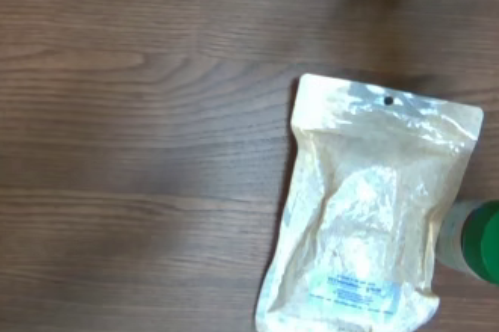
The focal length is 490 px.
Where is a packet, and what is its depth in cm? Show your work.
Position in the image: (386, 139)
Opposite edges: (286, 204), (438, 232)
Size in pixels = sqrt((438 - 286)**2 + (232 - 204)**2) = 155 px
Physical size ~ 13.1 cm
Distance = focal length * physical size / size in pixels = 490 * 13.1 / 155 = 41.4 cm
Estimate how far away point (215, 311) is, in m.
0.428
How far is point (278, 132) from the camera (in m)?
0.437
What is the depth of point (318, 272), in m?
0.410
